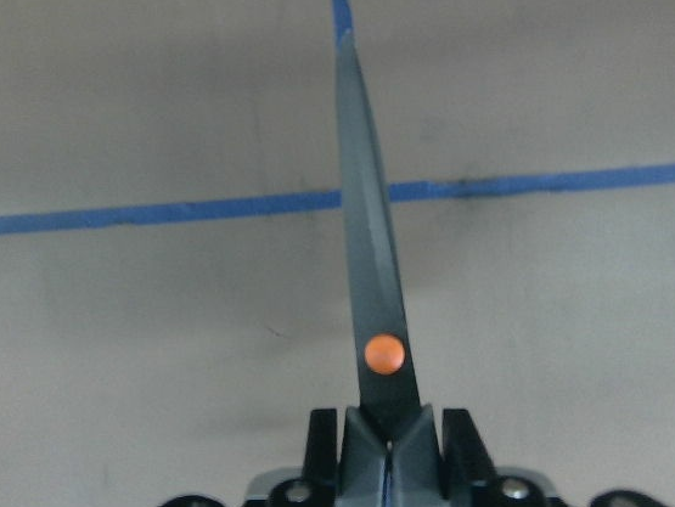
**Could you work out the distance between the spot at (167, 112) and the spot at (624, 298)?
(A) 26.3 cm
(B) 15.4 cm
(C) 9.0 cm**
(A)

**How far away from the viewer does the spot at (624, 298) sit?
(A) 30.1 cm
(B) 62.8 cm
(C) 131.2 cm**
(A)

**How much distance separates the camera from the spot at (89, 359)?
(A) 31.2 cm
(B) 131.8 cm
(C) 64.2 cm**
(A)

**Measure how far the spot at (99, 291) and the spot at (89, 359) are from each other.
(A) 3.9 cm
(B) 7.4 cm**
(A)

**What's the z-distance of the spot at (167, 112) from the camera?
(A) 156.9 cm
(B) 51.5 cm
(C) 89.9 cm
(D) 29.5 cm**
(D)

